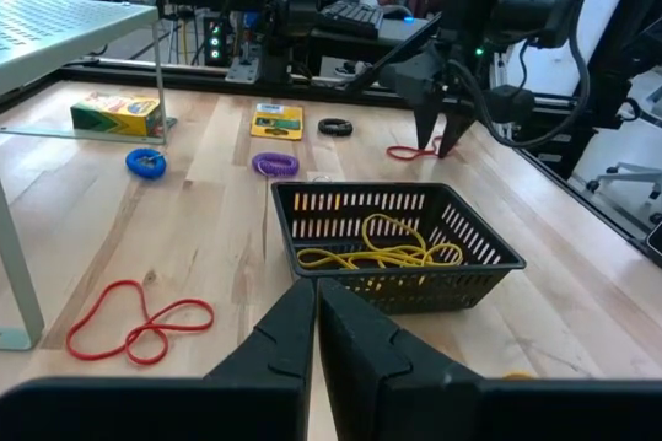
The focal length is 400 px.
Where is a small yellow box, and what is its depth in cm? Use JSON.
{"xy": [119, 114], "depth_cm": 50.3}
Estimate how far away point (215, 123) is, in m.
0.579
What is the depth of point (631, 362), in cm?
26.7
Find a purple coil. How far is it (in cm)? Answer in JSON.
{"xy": [274, 165], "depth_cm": 46.3}
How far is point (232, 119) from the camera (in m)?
0.595
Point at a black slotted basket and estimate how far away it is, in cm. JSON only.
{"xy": [323, 209], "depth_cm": 33.6}
